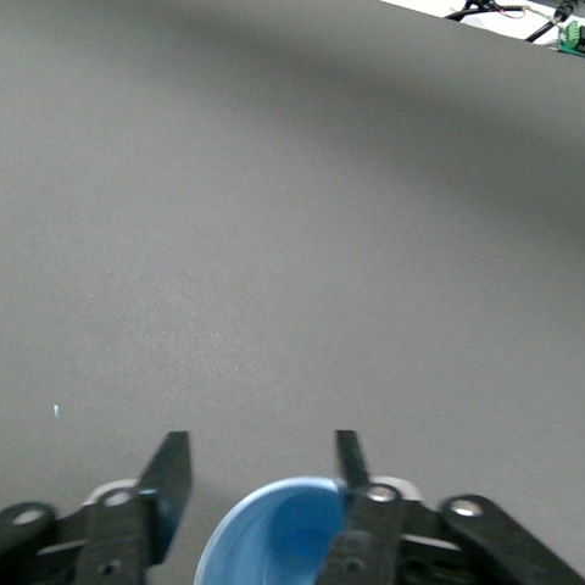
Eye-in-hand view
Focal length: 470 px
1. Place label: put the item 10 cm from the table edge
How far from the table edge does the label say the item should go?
10 cm
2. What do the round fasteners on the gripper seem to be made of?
They seem to be made of shiny metal.
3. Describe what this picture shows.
A black two-fingered gripper is over a plain grey surface with a round blue container at the bottom edge, and some cables and a bit of green electronics show in the top right corner.
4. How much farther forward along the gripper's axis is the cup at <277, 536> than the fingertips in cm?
Roughly 2.9 cm
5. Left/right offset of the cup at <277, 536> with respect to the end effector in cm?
Right: 0.4 cm
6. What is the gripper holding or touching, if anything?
Possibly the blue container's rim
